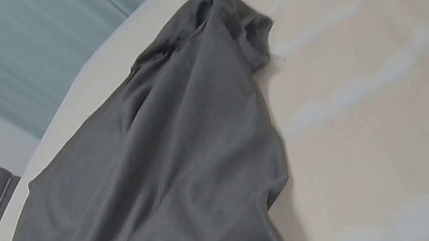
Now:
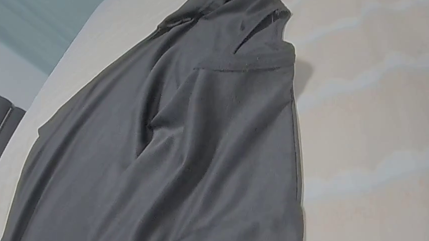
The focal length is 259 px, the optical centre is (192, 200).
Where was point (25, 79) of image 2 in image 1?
[20, 147]
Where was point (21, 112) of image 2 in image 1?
[17, 179]
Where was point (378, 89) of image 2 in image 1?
[417, 76]
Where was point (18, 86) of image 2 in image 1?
[14, 154]
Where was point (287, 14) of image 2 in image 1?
[267, 23]
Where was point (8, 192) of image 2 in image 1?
out of view
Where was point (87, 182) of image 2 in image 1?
out of view
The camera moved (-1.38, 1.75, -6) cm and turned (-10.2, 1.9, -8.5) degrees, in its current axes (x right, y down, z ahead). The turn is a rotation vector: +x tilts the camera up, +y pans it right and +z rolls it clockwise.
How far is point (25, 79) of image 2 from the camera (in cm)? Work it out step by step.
Match in image 1: (20, 147)
Lens distortion: too large to triangulate
Depth by eye ≈ 210.0 cm
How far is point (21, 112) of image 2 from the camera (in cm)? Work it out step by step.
Match in image 1: (17, 179)
Lens distortion: too large to triangulate
Depth by eye ≈ 209.8 cm
